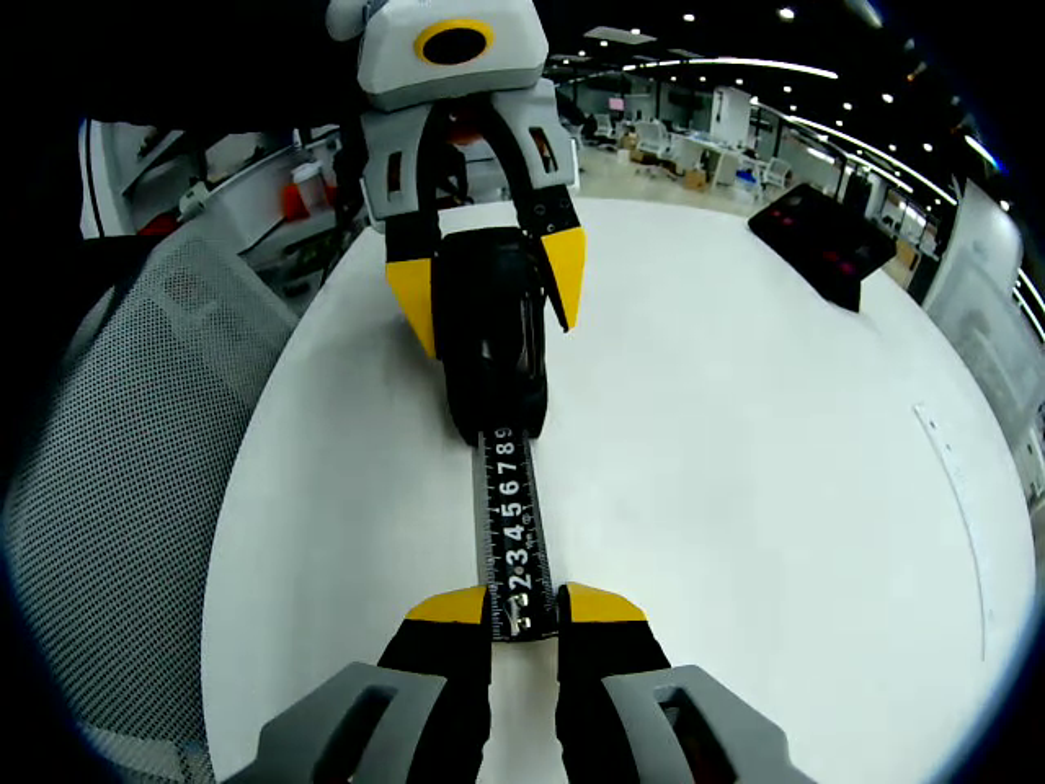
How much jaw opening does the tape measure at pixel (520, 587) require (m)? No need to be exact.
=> 0.02 meters
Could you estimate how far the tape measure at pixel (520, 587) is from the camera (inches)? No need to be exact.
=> 4 inches
